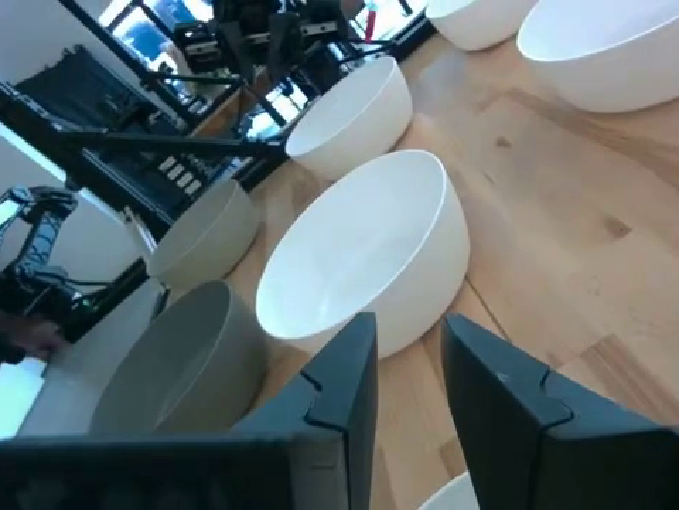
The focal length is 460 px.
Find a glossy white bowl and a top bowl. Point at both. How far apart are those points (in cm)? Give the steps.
Glossy white bowl: pixel (351, 128), depth ~ 46.2 cm
Top bowl: pixel (202, 247), depth ~ 51.9 cm
Gap across the image ~ 20.8 cm
Depth gap = 51.9 - 46.2 = 5.7 cm
Straight-line distance = sqrt(gap across the image**2 + depth gap**2) = sqrt(20.8**2 + 5.7**2) = 21.6 cm
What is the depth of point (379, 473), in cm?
24.0
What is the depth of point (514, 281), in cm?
26.8
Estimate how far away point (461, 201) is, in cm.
35.1
